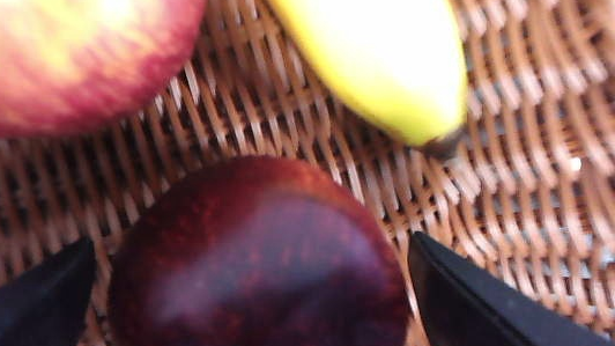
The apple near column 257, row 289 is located 0.032 m from the end effector's fingertips.
